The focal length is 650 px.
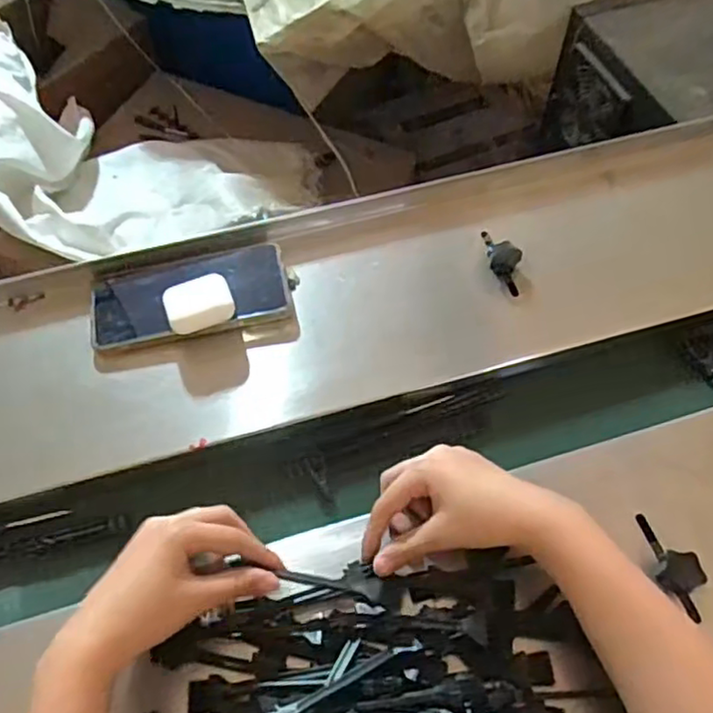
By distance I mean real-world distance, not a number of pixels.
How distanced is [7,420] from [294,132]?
0.847m

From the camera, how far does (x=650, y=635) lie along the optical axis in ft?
1.139

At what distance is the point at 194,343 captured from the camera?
1.729 feet

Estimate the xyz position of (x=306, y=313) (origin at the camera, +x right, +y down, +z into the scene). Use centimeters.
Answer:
(-4.2, -3.6, 53.5)

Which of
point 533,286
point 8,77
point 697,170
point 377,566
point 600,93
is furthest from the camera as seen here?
point 8,77

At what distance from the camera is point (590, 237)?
57.9 cm

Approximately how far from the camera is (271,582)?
15.68 inches

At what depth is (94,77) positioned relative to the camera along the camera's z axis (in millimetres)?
1260

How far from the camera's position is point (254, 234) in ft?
1.827

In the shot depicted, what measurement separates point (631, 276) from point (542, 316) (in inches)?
3.83

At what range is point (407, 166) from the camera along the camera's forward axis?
1.186 meters

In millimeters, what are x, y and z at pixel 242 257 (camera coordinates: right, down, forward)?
(-97, -84, 550)

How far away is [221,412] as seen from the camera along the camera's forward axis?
1.643ft

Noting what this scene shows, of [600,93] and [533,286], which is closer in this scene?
[533,286]

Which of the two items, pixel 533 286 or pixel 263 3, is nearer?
pixel 533 286

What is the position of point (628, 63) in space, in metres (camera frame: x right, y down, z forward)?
(0.312, -0.336, 0.742)

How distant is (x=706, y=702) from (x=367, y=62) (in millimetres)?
836

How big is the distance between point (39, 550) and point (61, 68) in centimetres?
110.7

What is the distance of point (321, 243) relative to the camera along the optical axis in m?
0.563

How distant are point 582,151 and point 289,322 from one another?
1.093 feet

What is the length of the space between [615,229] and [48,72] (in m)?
1.143

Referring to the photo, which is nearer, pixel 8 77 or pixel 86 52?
pixel 8 77

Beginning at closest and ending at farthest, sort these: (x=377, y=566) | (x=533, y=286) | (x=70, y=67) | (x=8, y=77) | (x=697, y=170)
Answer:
(x=377, y=566)
(x=533, y=286)
(x=697, y=170)
(x=8, y=77)
(x=70, y=67)
